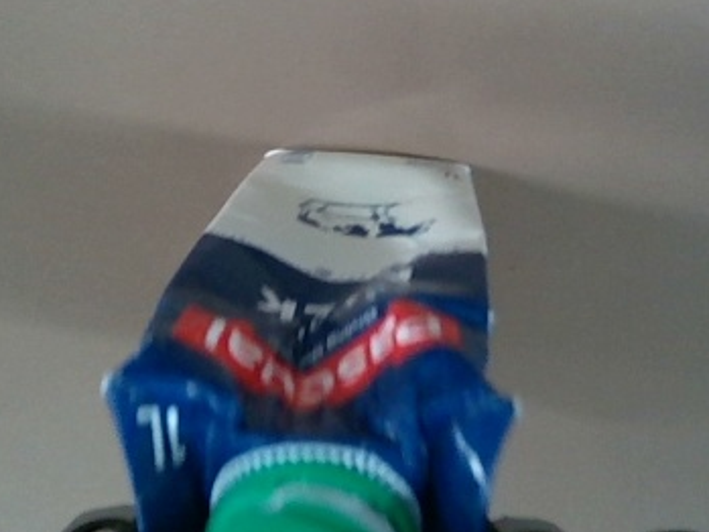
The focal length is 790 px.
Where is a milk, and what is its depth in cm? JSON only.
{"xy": [328, 329], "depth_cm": 17.0}
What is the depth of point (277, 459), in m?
0.113
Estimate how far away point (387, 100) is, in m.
0.277
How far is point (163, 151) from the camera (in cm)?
28.8
